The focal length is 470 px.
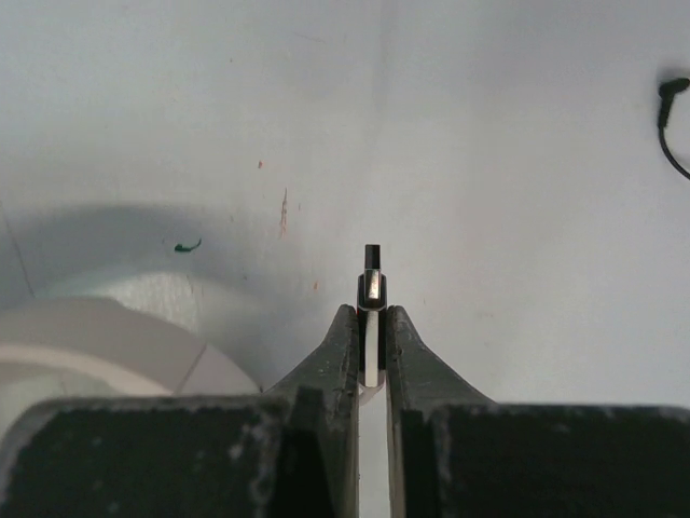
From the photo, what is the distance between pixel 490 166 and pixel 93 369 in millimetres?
189

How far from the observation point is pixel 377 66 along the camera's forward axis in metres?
0.196

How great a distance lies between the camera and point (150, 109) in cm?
19.1

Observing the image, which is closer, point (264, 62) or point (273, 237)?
point (264, 62)

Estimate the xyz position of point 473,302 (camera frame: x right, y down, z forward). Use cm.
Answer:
(7.2, 2.4, 25.5)

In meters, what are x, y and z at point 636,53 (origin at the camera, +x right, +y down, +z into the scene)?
(0.138, -0.098, 0.209)

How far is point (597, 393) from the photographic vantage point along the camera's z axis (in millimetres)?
303

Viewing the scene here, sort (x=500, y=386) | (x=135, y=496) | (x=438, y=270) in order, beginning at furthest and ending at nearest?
1. (x=500, y=386)
2. (x=438, y=270)
3. (x=135, y=496)

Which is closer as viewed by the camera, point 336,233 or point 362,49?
point 362,49

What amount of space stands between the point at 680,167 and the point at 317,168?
0.197 meters

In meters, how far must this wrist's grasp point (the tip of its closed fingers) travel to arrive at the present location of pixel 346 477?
0.072

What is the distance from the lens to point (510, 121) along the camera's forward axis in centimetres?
21.4

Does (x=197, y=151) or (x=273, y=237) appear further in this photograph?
(x=273, y=237)

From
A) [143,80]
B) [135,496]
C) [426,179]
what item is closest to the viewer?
[135,496]

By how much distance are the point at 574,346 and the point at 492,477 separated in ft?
0.943

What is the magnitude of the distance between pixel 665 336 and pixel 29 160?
0.363 metres

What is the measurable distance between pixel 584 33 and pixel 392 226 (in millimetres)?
124

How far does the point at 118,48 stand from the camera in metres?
0.180

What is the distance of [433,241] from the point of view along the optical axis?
23.5 cm

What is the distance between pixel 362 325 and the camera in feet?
0.433

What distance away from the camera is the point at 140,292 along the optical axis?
0.223m

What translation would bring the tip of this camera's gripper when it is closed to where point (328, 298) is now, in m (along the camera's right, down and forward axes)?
(-0.018, 0.002, 0.091)

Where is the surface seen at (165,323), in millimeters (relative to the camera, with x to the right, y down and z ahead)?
(-72, 26, 192)

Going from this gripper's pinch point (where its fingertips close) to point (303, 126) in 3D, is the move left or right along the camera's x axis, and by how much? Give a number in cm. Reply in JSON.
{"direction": "left", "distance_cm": 2.7}

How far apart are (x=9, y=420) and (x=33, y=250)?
9.8 cm

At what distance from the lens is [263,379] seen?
0.255 m

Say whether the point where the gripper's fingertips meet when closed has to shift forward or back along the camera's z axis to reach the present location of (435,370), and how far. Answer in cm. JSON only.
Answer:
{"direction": "back", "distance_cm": 5.8}
